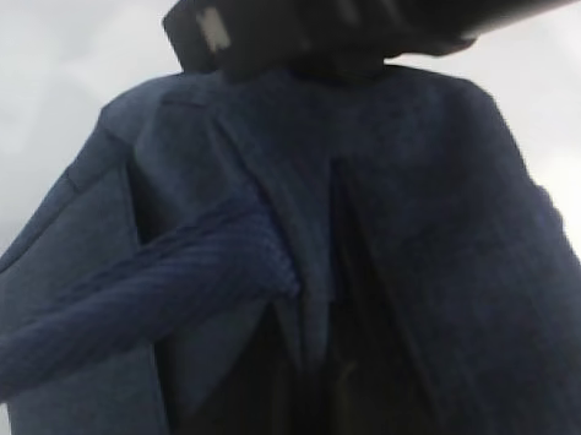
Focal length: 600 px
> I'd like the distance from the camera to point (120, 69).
31.1 cm
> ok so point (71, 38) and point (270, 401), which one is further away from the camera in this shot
Point (71, 38)
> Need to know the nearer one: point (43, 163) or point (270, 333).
Point (270, 333)
